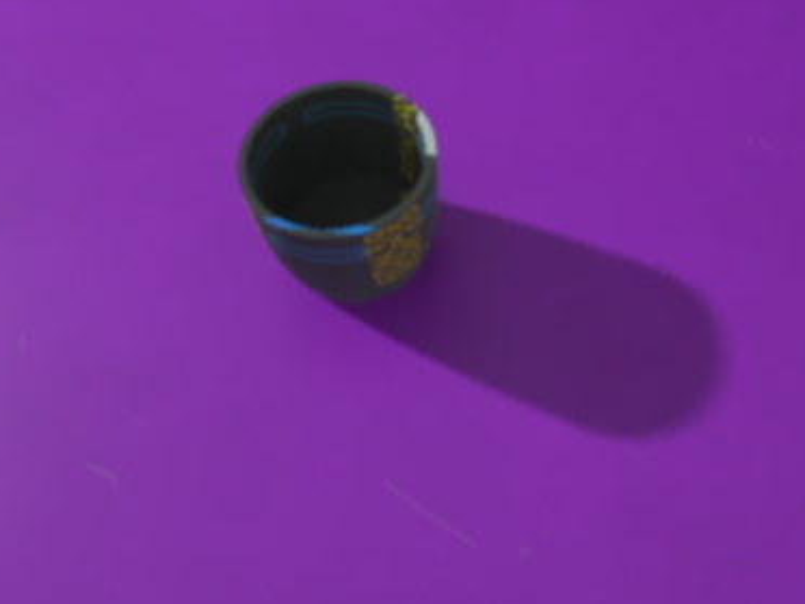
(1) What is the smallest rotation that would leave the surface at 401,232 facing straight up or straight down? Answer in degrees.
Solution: 89°.
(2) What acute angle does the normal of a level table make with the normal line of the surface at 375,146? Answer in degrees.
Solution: 82°.
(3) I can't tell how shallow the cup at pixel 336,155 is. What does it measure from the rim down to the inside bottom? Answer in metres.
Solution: 0.035 meters.
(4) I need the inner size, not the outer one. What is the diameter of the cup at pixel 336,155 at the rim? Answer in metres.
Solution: 0.047 meters.
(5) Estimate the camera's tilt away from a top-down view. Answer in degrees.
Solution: 30°.
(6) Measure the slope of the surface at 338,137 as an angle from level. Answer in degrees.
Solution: 84°.
